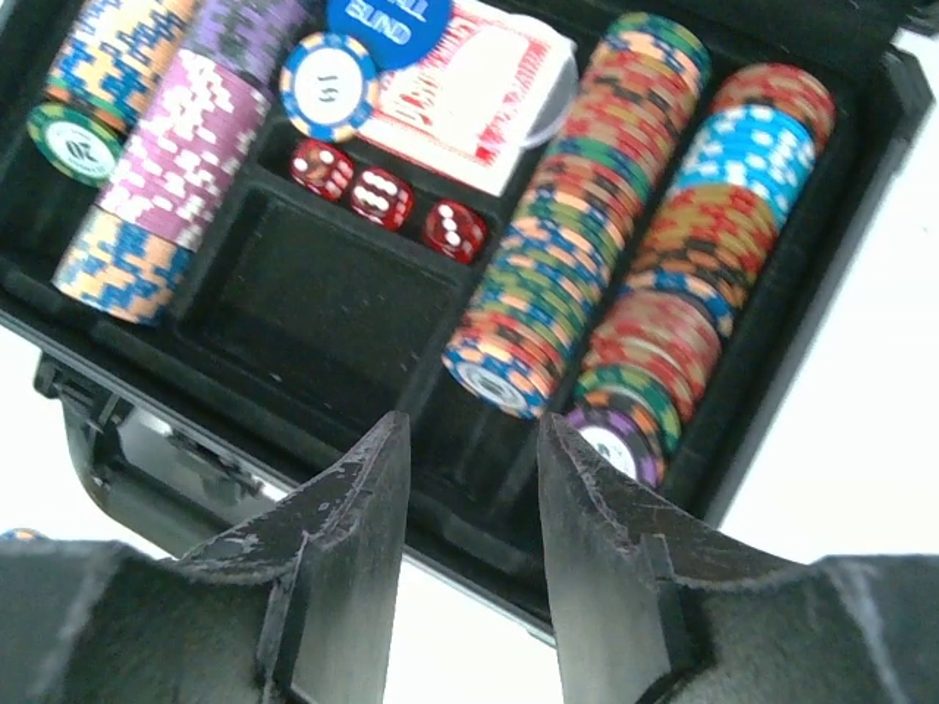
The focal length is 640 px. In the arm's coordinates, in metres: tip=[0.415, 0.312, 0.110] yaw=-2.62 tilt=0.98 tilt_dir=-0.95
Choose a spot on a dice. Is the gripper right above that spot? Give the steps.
Dice: pixel (455, 231)
Where the gripper would land: (510, 415)
Offset right in the image ≈ -0.020 m
Offset up in the image ≈ 0.069 m
Image right, in the arm's axes = (cos(yaw), sin(yaw)) = (cos(-2.62), sin(-2.62)) = (-0.867, -0.498)
Image up, in the arm's axes = (-sin(yaw), cos(yaw)) = (0.498, -0.867)
Move = offset right · image right + offset up · image up = -0.020 · (-0.867, -0.498) + 0.069 · (0.498, -0.867) = (0.052, -0.050) m
New position = tip + move = (0.415, 0.312) + (0.052, -0.050) = (0.467, 0.262) m
Length of the move = √(0.052² + (-0.050)²) = 0.072 m
Lined up (within 0.02 m)? 0.072 ≥ 0.02, so no
